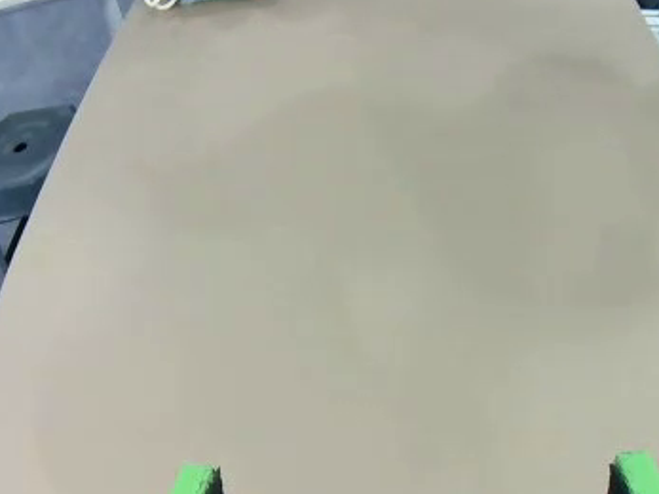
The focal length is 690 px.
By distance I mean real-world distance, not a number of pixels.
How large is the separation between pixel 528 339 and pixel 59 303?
351 millimetres

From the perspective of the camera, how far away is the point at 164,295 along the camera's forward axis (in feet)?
1.645

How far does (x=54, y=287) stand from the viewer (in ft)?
1.718

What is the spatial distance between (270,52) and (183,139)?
0.477 ft

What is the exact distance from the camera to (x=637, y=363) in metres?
0.405

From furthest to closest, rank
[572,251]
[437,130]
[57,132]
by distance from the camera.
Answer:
[57,132] → [437,130] → [572,251]

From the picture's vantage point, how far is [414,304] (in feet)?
1.521

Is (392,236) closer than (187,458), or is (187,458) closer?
(187,458)

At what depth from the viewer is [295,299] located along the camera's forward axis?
48.0 centimetres

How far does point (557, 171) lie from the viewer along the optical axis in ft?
1.732

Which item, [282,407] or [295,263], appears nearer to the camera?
[282,407]

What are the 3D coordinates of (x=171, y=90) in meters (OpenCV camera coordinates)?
(-0.162, -0.158, 0.678)

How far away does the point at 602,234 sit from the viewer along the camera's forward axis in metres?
0.479

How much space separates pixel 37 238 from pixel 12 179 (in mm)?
945

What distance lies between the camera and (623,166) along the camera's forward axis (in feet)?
1.712

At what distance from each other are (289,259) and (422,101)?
205 millimetres

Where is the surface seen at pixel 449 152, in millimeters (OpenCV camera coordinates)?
(97, -78, 558)

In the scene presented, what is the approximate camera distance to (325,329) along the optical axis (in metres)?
0.460

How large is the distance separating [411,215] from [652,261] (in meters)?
0.183

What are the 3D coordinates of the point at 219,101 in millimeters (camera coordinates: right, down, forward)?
(-107, -139, 649)

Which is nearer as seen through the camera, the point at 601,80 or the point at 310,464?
the point at 310,464

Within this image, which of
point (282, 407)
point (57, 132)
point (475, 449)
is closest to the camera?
point (475, 449)

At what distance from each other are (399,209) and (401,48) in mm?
224
